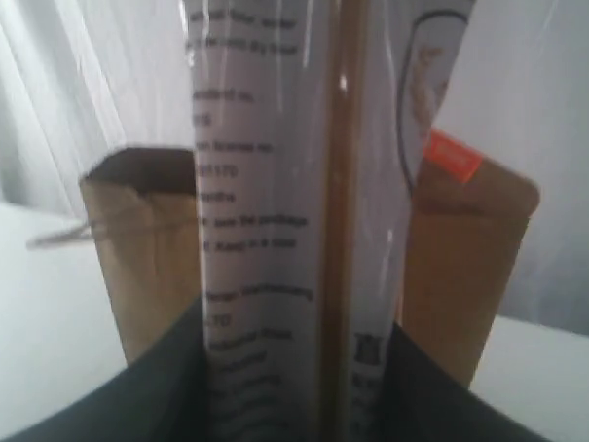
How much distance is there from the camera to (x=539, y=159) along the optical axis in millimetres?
525

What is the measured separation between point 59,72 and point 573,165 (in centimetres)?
88.7

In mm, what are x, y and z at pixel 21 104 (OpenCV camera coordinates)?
(-599, -256, 1049)

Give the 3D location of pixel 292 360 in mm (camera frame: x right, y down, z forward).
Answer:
(0, 24, 84)

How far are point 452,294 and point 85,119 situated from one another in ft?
2.976

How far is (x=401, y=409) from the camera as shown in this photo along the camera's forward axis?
71mm

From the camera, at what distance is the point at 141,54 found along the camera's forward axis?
787 mm

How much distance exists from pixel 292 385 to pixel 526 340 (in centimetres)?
50.9

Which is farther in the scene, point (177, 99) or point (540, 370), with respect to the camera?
point (177, 99)

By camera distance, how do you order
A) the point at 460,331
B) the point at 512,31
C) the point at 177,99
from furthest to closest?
the point at 177,99, the point at 512,31, the point at 460,331

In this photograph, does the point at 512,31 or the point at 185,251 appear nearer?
the point at 185,251

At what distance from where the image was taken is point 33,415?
51.9cm

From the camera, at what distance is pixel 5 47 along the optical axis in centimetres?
98.2

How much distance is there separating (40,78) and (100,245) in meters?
0.798

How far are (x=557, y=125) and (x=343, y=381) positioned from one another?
511 millimetres

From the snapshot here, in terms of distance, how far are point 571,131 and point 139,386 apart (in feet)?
1.763

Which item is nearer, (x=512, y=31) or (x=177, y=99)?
(x=512, y=31)

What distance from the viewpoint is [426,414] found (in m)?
0.067

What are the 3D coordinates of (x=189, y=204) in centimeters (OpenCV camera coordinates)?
(-6.1, -0.9, 28.0)

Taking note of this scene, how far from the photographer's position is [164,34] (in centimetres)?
74.3

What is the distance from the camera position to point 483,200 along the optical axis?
0.694ft

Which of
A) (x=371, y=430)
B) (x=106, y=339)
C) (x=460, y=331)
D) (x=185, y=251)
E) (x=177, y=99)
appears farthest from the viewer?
(x=177, y=99)

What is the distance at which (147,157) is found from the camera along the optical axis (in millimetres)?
373
